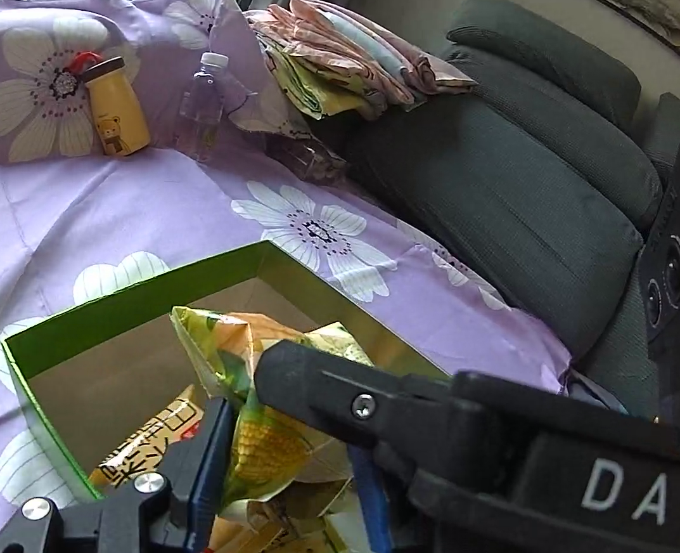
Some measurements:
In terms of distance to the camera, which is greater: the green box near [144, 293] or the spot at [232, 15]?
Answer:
the spot at [232, 15]
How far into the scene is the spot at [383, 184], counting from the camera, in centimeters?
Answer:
78.9 centimeters
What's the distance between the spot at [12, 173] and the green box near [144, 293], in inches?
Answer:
12.1 inches
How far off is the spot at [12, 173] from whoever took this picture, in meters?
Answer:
0.311 meters
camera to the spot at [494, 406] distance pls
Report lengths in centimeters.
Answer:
4.2 centimeters
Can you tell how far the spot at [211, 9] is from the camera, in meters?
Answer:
0.524 meters
